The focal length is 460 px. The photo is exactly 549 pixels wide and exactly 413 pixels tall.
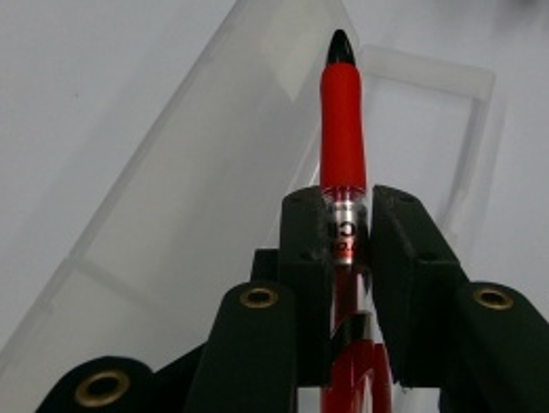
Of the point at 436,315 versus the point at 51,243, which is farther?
the point at 51,243

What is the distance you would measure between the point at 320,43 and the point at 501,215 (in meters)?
0.120

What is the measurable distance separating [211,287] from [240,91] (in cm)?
7.5

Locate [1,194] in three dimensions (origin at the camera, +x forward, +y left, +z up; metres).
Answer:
(0.249, 0.143, 0.006)

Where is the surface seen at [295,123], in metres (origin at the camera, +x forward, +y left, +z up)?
(0.212, -0.010, 0.039)

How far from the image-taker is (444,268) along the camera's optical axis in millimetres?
69

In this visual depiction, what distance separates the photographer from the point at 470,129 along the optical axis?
0.229m

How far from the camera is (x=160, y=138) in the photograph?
0.482 ft

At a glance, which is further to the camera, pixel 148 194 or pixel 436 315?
pixel 148 194

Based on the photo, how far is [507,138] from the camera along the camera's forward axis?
0.735 feet

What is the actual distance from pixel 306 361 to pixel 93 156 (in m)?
0.212

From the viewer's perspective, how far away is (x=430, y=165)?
22.3 cm

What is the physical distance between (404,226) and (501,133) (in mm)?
178

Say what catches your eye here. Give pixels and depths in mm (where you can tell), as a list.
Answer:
- clear plastic box (209, 167)
- red pen (341, 116): 107 mm

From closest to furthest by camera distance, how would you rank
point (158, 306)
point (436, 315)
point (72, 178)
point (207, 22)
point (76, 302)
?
point (436, 315), point (76, 302), point (158, 306), point (72, 178), point (207, 22)

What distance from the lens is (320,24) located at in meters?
0.220

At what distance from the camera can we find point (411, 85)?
0.248 meters

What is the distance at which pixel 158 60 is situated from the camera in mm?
284
